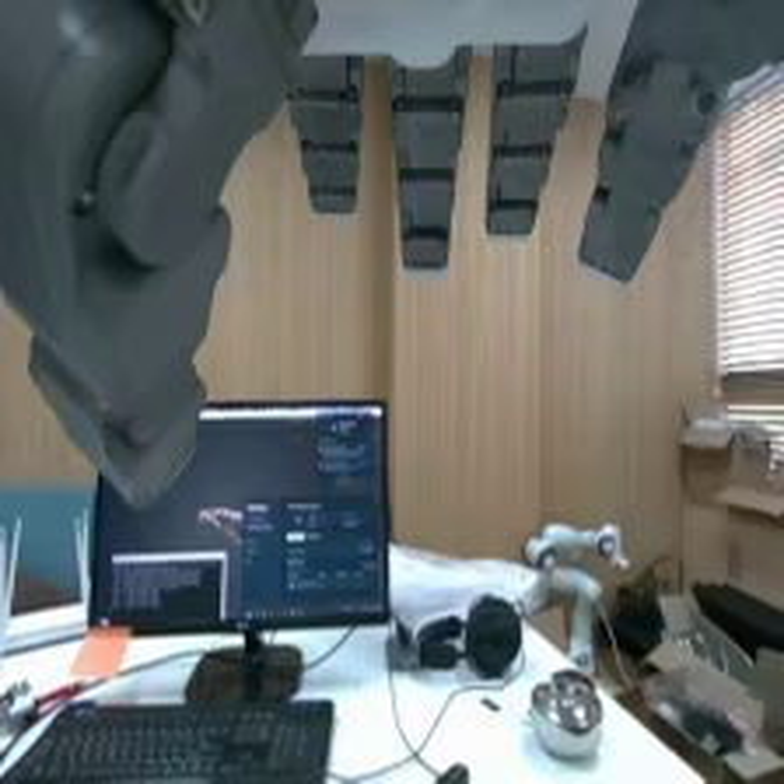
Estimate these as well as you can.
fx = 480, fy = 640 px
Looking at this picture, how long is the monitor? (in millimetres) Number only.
545
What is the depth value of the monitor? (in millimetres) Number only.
924
